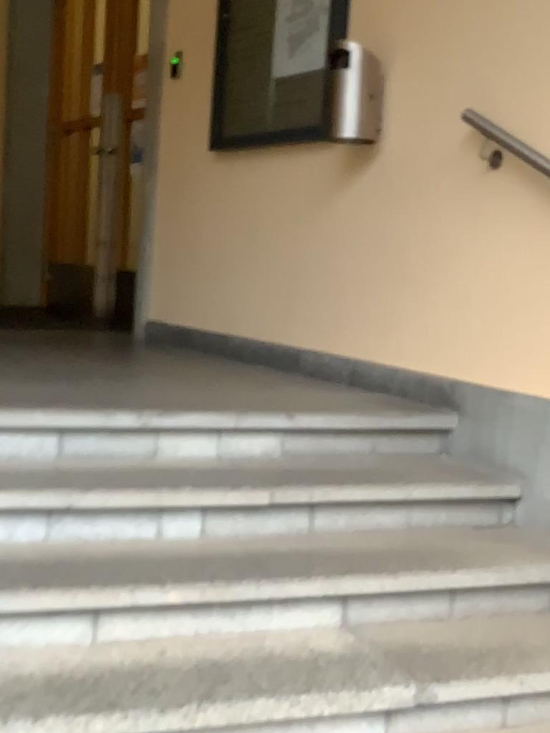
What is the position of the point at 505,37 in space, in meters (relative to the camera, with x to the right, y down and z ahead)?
(0.68, -0.96, 3.40)

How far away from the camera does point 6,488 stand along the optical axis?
2.88m

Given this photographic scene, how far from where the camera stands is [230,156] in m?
4.82

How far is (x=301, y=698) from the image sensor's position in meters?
2.40

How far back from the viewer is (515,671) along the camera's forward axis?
8.50ft

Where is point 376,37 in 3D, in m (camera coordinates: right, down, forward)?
(0.34, -1.12, 3.94)

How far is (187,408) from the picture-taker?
3305 millimetres

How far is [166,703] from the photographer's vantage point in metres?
2.29

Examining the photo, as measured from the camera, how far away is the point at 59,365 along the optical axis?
3927mm

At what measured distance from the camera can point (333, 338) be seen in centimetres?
418

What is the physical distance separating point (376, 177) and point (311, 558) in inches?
62.4

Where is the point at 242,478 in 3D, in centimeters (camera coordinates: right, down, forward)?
(-9, 31, 314)

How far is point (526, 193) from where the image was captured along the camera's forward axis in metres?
3.32
